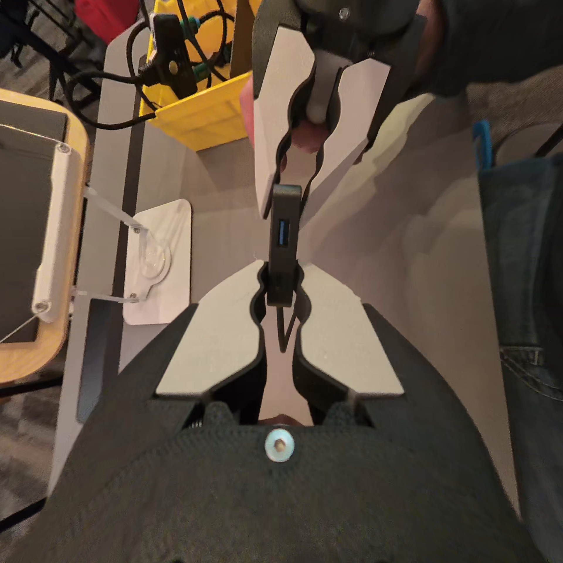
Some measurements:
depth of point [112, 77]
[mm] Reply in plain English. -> Point [112, 77] is at a depth of 306 mm.
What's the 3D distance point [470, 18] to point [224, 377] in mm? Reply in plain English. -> The vector from point [470, 18] to point [224, 377] has a length of 284 mm.
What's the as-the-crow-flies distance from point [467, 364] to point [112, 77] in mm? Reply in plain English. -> The Euclidean distance from point [467, 364] to point [112, 77] measures 542 mm.
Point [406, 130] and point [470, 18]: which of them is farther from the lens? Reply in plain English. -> As for point [406, 130] and point [470, 18], the farther away is point [406, 130].
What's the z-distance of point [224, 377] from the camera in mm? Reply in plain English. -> The estimated depth of point [224, 377] from the camera is 66 mm.
